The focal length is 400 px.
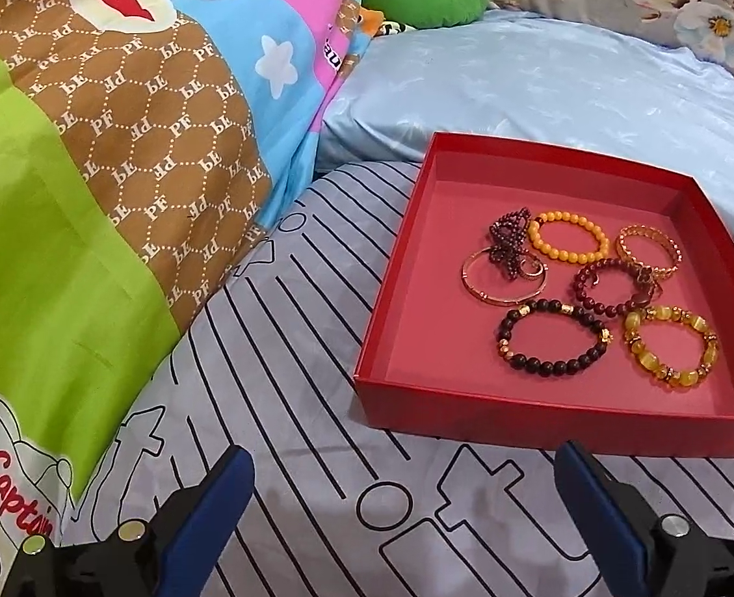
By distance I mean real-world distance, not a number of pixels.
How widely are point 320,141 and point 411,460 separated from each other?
0.333m

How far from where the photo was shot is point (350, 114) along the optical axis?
0.388 m

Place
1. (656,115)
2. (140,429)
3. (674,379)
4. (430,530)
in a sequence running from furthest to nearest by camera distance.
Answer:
1. (656,115)
2. (140,429)
3. (674,379)
4. (430,530)

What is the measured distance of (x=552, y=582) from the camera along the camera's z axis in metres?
0.130

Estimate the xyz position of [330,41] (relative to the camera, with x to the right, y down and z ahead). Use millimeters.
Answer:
(-51, -320, 423)

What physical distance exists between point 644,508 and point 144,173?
0.307 meters

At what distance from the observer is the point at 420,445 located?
18.8 centimetres

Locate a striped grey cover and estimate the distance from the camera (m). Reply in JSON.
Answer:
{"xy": [374, 559], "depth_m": 0.152}

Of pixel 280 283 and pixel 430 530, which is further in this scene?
pixel 280 283

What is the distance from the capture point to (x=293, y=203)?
355 millimetres

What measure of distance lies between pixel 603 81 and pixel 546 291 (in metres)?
0.455

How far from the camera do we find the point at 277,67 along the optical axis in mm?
318

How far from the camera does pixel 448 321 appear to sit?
23.8 cm

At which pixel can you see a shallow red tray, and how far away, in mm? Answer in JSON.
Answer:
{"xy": [563, 419], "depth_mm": 147}

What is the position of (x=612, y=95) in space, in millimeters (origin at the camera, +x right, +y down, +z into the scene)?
(322, -286, 418)

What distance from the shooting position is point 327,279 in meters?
0.275

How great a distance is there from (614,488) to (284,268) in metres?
0.253

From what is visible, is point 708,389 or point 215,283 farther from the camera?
point 215,283

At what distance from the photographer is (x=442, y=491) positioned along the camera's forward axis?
0.559ft
